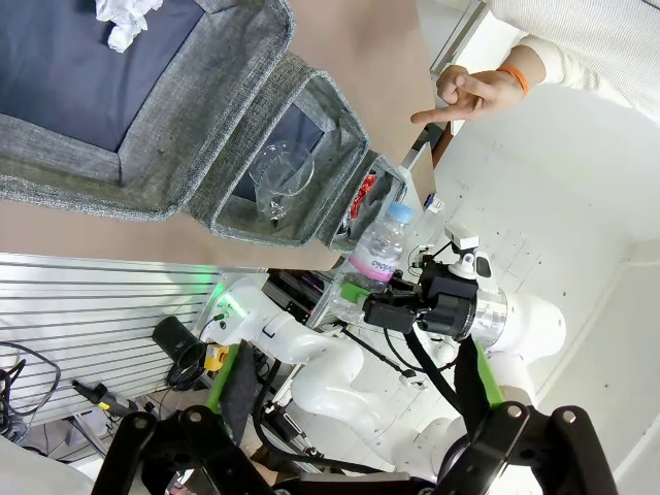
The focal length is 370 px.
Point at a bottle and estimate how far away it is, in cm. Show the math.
Position in the image: (365, 273)
Endpoints: (355, 250), (392, 274)
Size in the image = √((392 - 355)² + (274 - 250)²) = 44 px
True size ≈ 5.4 cm
Distance = focal length · true size / size in the image = 370 · 5.4 / 44 = 45.4 cm
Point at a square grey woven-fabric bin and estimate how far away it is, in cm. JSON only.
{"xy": [189, 116], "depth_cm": 33.0}
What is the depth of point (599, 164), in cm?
229.0
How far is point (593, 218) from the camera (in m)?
2.894
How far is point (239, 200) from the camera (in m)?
0.535
